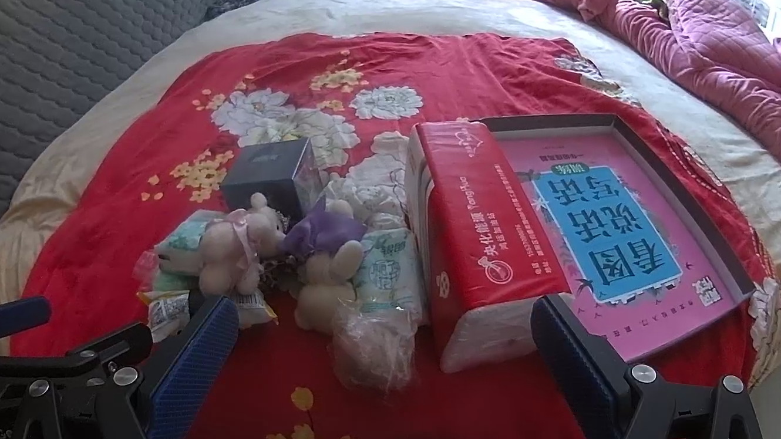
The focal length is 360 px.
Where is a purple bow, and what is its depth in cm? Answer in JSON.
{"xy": [321, 230], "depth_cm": 26.5}
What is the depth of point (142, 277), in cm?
24.7
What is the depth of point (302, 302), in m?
0.25
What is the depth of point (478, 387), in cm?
21.9
